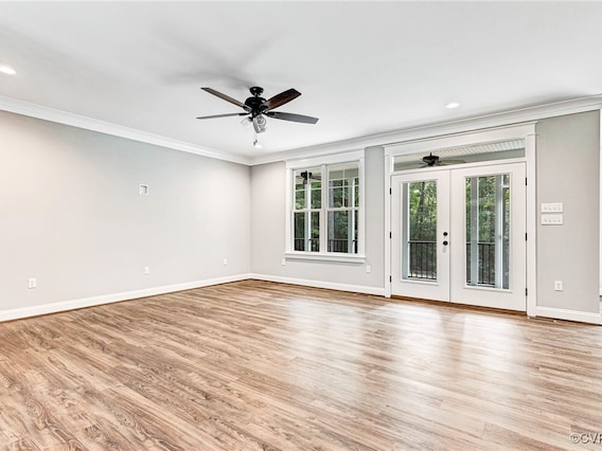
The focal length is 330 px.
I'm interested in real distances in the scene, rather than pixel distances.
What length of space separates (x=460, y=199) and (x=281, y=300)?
313 cm

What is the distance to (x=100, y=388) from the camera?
2309 mm

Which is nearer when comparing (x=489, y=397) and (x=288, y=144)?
(x=489, y=397)

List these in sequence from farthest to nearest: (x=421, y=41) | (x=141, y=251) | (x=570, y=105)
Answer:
(x=141, y=251) > (x=570, y=105) > (x=421, y=41)

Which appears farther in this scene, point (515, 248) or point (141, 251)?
point (141, 251)

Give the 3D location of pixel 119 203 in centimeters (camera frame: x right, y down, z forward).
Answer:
(-285, -34, 511)

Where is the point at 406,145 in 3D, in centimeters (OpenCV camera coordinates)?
(172, -130, 537)

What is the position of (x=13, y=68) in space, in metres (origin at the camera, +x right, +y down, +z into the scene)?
(-2.82, -1.54, 3.17)

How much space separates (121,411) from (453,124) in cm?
512

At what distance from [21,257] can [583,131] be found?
23.5 feet

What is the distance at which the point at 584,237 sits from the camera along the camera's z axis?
13.3 feet

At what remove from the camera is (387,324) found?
391 centimetres

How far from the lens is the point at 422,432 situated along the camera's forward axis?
6.03 feet

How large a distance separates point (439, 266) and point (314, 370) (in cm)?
321

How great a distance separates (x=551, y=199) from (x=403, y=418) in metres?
3.77

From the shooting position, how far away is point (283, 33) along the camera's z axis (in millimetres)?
2623

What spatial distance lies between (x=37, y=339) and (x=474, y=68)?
5.16 m

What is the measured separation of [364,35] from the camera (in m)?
2.66

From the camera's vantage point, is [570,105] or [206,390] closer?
[206,390]

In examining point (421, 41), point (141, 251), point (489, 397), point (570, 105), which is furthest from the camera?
point (141, 251)

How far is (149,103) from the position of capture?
409 centimetres

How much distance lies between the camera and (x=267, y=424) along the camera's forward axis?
6.24 ft

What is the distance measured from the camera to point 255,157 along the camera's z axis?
23.5 ft
